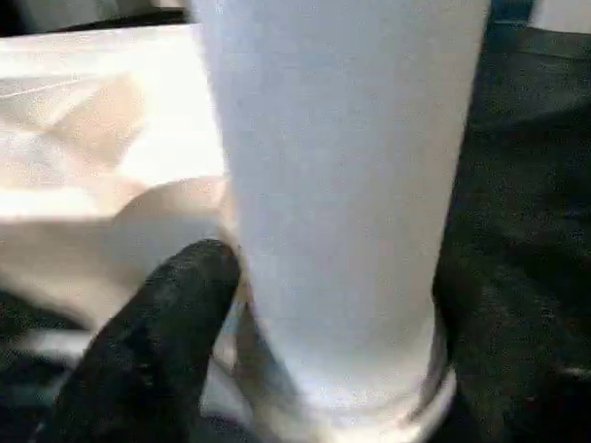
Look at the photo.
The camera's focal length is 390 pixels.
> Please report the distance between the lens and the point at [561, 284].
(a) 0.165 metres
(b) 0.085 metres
a
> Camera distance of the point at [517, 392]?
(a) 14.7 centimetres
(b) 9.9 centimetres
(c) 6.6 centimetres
c
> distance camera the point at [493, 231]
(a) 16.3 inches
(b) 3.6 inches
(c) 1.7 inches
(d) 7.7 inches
d
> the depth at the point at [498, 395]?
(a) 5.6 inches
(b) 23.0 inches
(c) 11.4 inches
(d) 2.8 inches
d
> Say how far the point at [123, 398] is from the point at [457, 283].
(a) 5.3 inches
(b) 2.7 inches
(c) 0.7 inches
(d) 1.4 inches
b
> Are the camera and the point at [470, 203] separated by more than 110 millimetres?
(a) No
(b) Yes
b
